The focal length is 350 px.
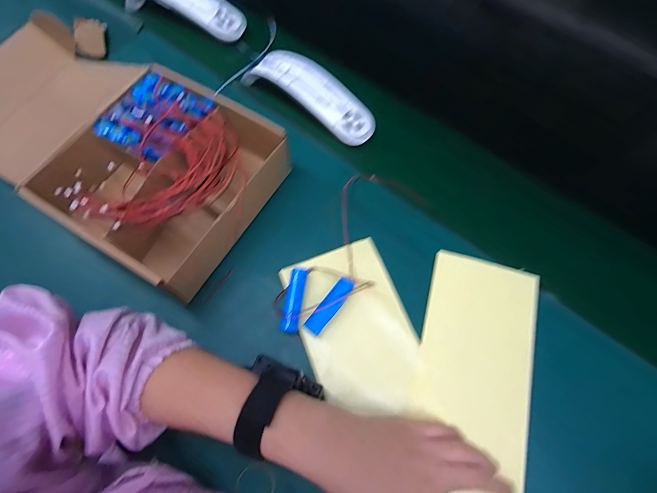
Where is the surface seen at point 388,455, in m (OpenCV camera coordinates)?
(0.046, 0.161, 0.275)

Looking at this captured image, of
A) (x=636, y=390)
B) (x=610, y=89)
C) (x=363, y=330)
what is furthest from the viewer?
(x=610, y=89)

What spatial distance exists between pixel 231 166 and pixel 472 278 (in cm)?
28.5

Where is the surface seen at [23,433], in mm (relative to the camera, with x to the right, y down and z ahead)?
(-186, 114, 213)

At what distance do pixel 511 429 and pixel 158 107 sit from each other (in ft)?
1.62

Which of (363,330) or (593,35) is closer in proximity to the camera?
(363,330)

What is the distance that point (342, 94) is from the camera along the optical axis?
0.46m

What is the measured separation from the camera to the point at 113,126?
38.6 cm

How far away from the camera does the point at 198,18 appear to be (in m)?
0.51

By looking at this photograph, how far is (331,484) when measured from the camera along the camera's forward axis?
263 mm

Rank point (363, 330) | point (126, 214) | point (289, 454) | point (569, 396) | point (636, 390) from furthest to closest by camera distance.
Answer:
1. point (569, 396)
2. point (636, 390)
3. point (363, 330)
4. point (126, 214)
5. point (289, 454)

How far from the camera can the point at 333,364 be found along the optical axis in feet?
1.21

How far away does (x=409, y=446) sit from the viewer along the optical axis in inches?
11.07

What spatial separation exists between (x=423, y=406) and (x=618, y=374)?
30.4 centimetres

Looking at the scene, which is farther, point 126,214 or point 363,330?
point 363,330

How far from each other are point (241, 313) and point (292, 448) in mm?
160

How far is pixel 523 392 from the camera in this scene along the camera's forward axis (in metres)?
0.35

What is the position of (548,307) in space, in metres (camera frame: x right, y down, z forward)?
(0.355, 0.099, 0.584)

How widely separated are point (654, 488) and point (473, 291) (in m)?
0.26

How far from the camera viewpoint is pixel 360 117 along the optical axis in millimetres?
454

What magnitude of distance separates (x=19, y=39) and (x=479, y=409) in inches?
29.19

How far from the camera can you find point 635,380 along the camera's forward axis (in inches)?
17.65

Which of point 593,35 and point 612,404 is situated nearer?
point 612,404
